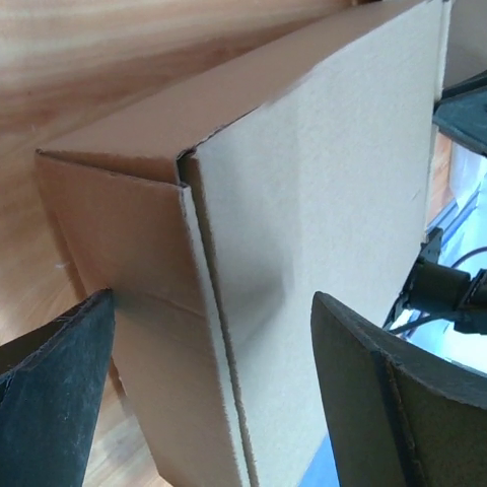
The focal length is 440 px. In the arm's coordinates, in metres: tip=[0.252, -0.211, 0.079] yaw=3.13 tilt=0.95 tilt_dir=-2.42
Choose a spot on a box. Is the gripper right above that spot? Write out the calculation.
Box: pixel (235, 197)
Where the gripper would land: (211, 299)
Offset right in the image ~ -0.005 m (measured in the arm's xy plane; from this camera angle, the point appears right of the landing spot)
Offset up in the image ~ 0.038 m
Image right, in the arm's axes = (cos(yaw), sin(yaw)) = (cos(3.13), sin(3.13)) = (-1.000, 0.012)
Image up, in the arm's axes = (-sin(yaw), cos(yaw)) = (-0.012, -1.000)
Move = offset right * image right + offset up * image up = -0.005 * (-1.000, 0.012) + 0.038 * (-0.012, -1.000) = (0.005, -0.038) m
New position = tip + move = (0.252, -0.211) + (0.005, -0.038) = (0.257, -0.249) m
Distance to move = sqrt(0.005**2 + (-0.038)**2) = 0.038 m
Lined up (within 0.02 m)? 0.038 >= 0.02, so no
